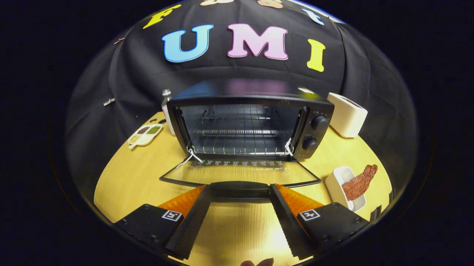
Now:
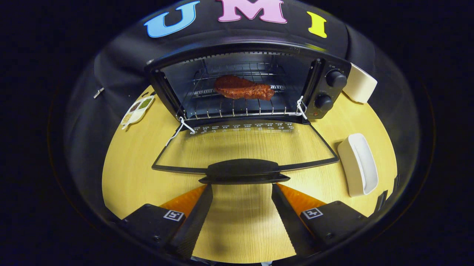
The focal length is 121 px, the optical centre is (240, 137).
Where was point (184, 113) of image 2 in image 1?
[193, 147]
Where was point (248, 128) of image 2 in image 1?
[245, 164]
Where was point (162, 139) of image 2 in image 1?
[169, 166]
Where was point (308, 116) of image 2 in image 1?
[296, 156]
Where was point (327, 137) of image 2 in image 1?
[315, 172]
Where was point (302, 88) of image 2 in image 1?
[292, 132]
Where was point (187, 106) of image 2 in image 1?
[196, 142]
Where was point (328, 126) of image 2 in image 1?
[316, 165]
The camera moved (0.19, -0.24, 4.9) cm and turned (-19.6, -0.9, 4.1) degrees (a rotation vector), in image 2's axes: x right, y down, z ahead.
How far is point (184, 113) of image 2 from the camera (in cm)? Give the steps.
Match in image 1: (193, 147)
Lens distortion: too large to triangulate
Estimated depth ≈ 22.2 cm
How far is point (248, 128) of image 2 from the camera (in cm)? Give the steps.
Match in image 1: (245, 164)
Lens distortion: small
Corrected for the turn = (245, 164) rotated by (19.6, 0.9, -4.1) degrees = (247, 122)
Shift in y = 122 - 128 = -6 px, too small to triangulate
Estimated depth ≈ 24.7 cm
